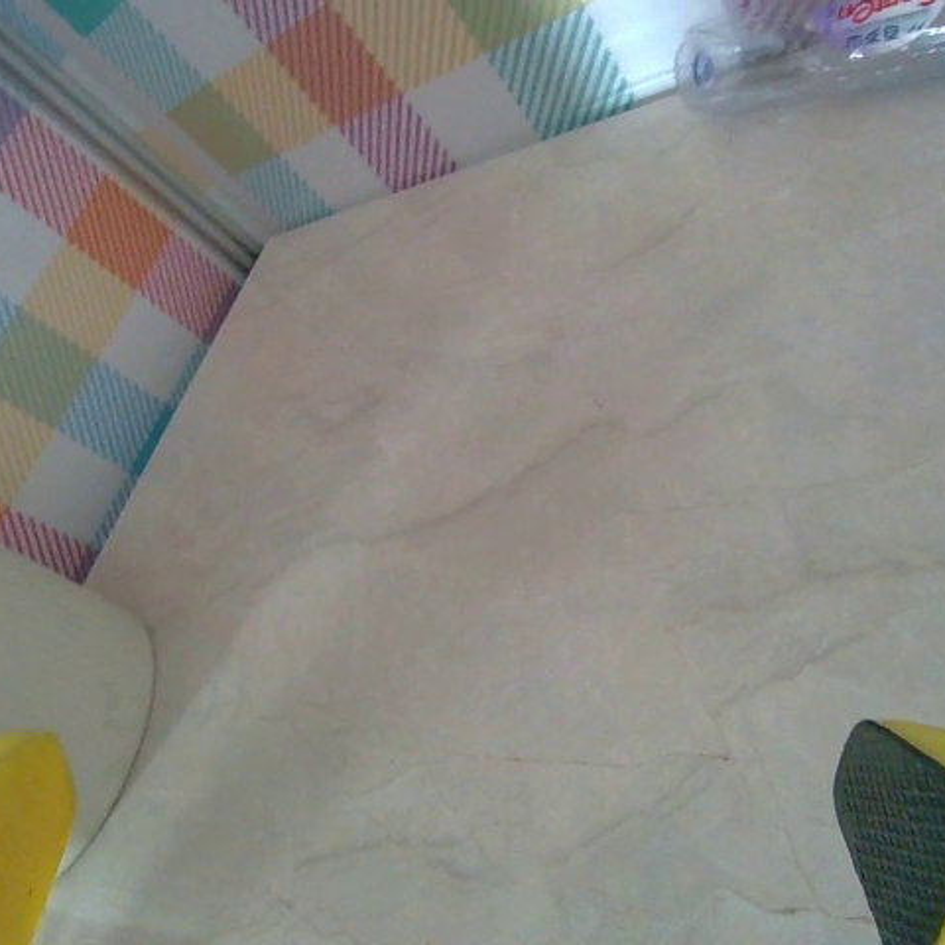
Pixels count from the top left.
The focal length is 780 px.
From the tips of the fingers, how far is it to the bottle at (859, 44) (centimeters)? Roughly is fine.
It measures 44 centimeters.
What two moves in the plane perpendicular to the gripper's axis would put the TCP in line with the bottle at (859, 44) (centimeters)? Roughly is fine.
Shift 21 centimeters to the right and 10 centimeters up.
